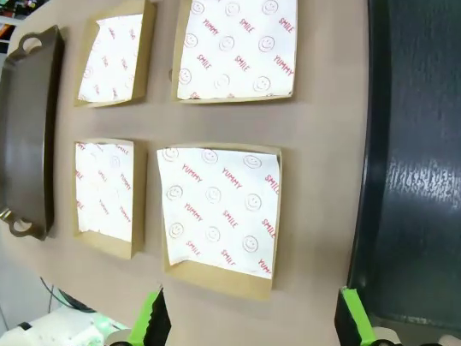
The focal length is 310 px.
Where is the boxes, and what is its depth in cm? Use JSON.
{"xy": [220, 214], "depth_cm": 33.2}
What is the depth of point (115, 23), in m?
0.363
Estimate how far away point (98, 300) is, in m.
0.455
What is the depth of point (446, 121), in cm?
21.9
